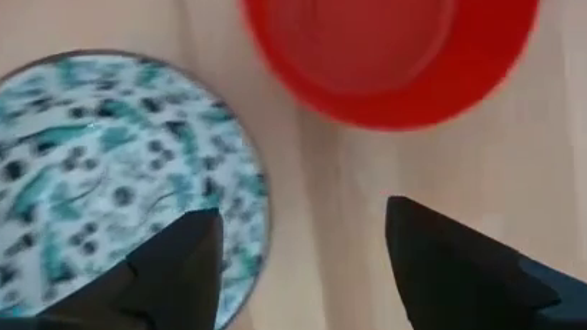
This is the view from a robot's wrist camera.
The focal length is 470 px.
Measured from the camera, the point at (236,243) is 22.9 cm away.
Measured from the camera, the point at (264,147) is 22.5 cm away.
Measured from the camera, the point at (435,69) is 21.8 cm away.
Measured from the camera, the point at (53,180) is 20.9 cm away.
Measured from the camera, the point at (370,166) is 23.6 cm away.
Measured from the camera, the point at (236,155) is 22.3 cm away.
